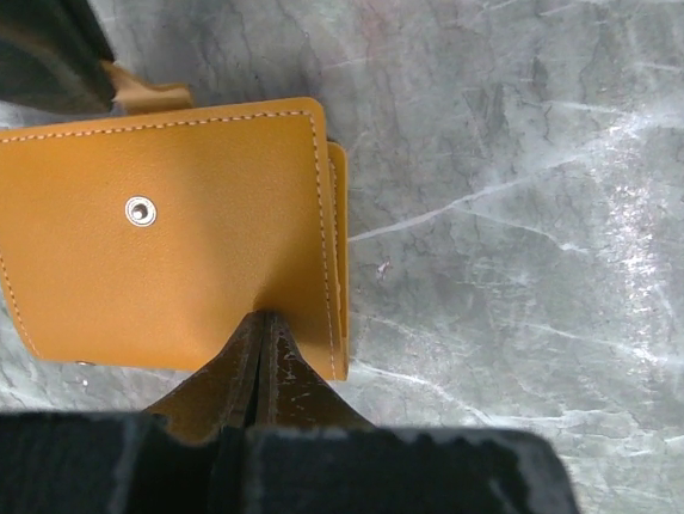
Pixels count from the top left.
**Question:** Is the card holder near [154, 237] less than 20 cm out from the lens? (Y/N)
**Answer:** Y

**Question:** Tell me the distance from the viewpoint to the point at [542, 201]. Tell me briefly.
**Answer:** Relative to the camera, the point at [542, 201] sits at a depth of 14.0 cm.

**Question:** If you stretched a string from the card holder near [154, 237] straight to the point at [473, 154], how long would it be? Tell me briefly.
**Answer:** The card holder near [154, 237] and the point at [473, 154] sit about 8.9 cm from each other.

